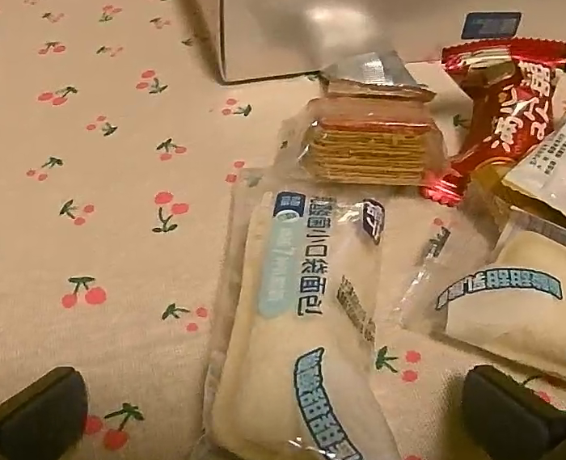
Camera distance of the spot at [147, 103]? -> ~0.243 meters
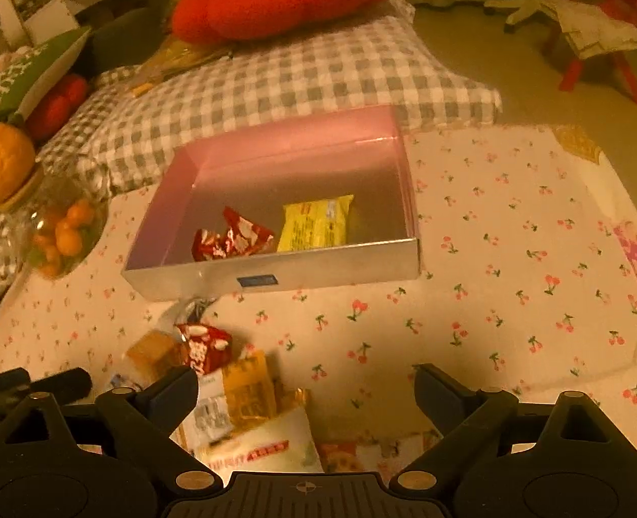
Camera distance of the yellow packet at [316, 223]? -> ~0.313 meters
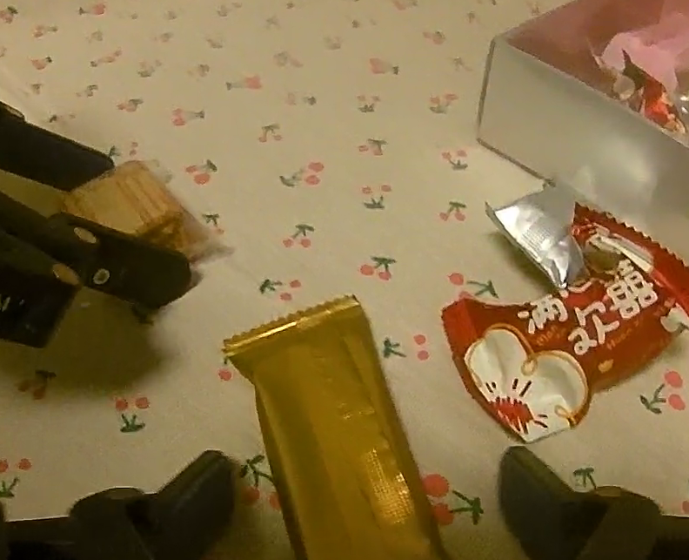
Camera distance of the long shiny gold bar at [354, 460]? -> ~0.140 meters
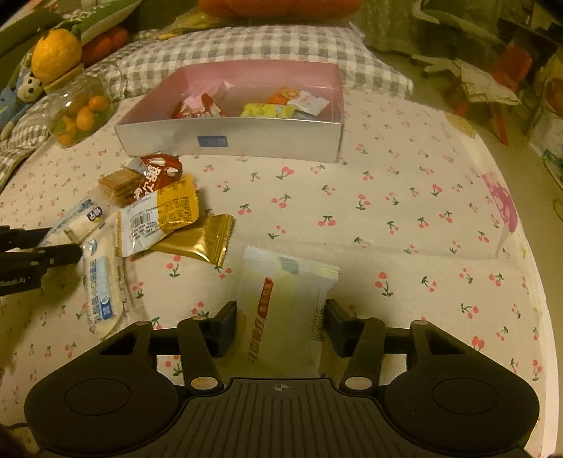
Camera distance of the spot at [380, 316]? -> ~0.163 meters
